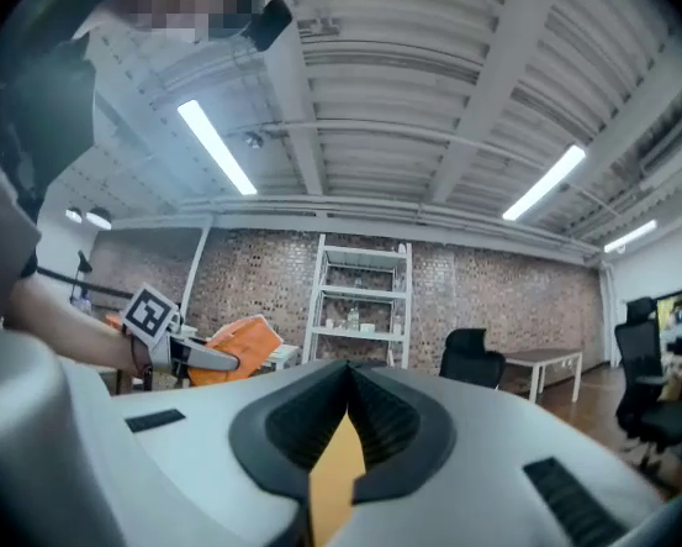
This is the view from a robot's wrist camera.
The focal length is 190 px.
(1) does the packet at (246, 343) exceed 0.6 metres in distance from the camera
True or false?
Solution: False.
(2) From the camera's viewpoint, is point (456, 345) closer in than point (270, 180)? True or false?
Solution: True.
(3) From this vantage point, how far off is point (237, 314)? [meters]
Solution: 2.46
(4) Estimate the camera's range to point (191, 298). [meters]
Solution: 2.55
